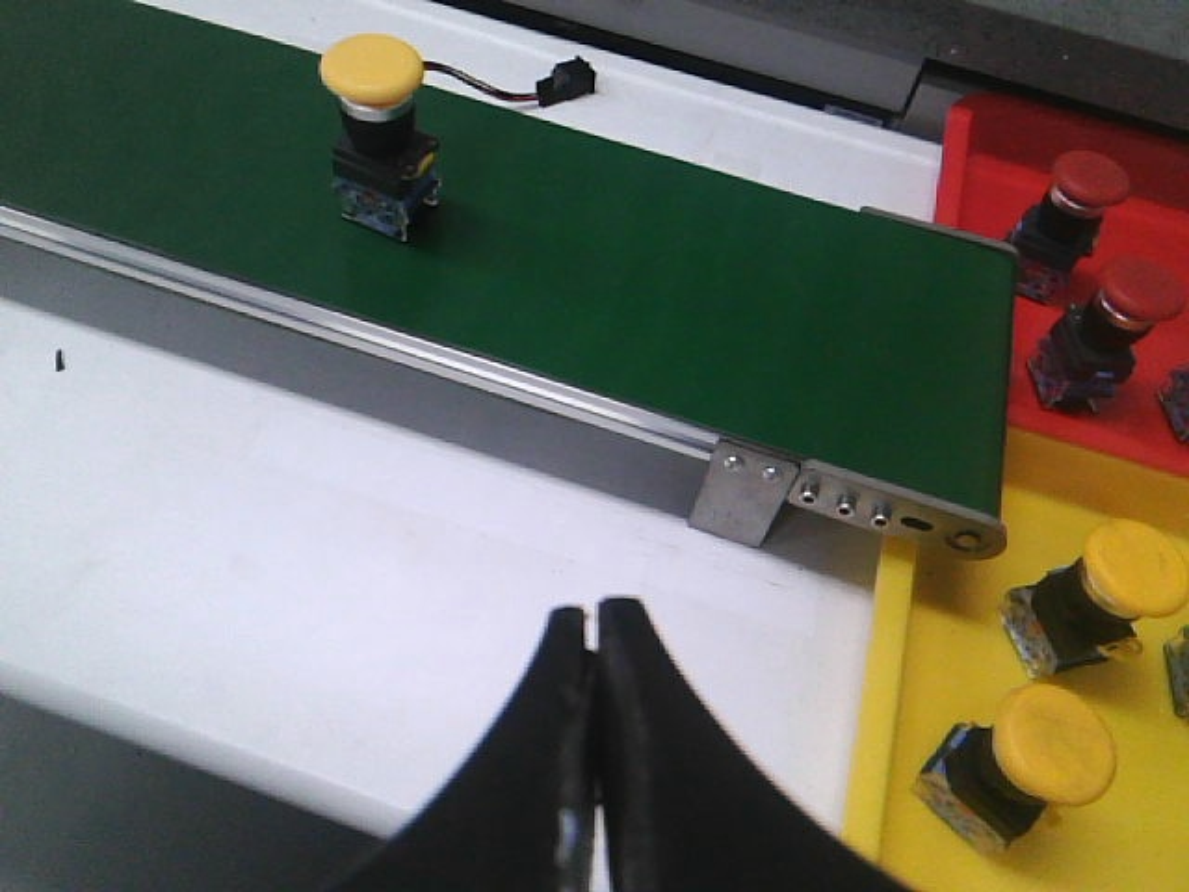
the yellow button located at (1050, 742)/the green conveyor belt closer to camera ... The yellow button
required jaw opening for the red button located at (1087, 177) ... 3.6 centimetres
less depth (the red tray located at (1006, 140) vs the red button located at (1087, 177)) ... The red button
